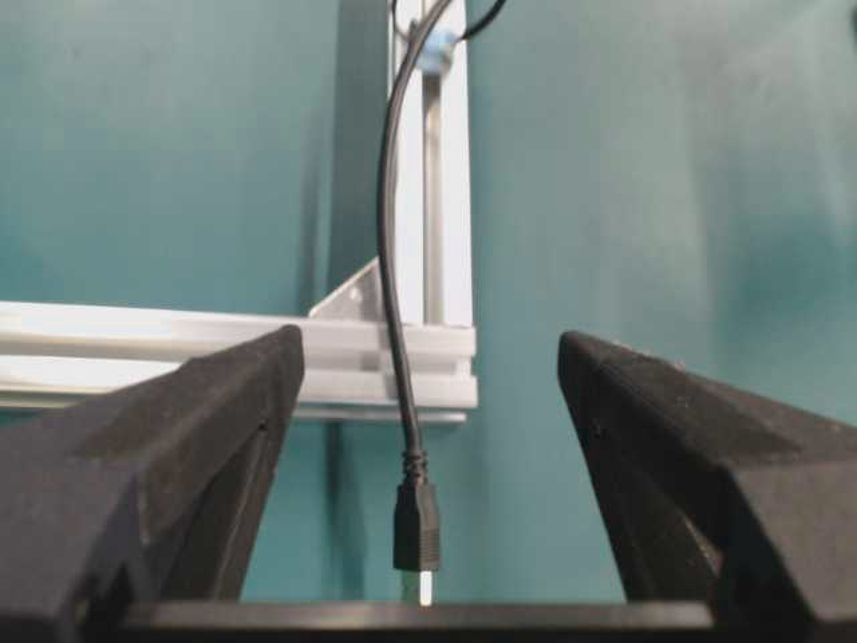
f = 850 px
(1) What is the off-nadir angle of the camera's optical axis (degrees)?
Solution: 24 degrees
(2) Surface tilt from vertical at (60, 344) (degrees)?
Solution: 61 degrees
